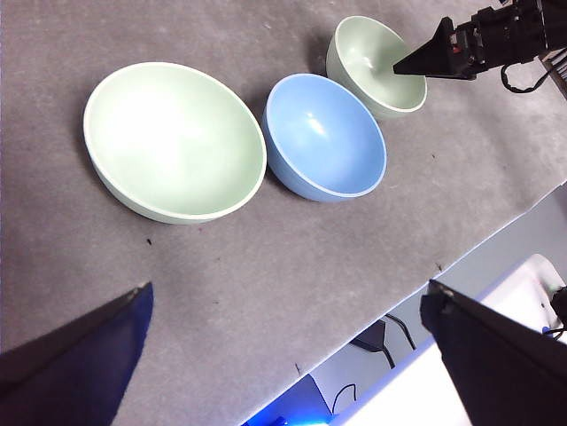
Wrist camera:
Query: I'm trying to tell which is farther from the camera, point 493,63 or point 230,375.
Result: point 493,63
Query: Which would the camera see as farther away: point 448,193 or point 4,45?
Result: point 448,193
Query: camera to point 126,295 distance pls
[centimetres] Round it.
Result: 10
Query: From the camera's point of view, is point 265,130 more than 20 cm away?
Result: yes
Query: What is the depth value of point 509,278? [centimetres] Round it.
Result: 52
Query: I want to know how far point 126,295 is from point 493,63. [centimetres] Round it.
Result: 45
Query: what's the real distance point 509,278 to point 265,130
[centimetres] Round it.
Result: 38
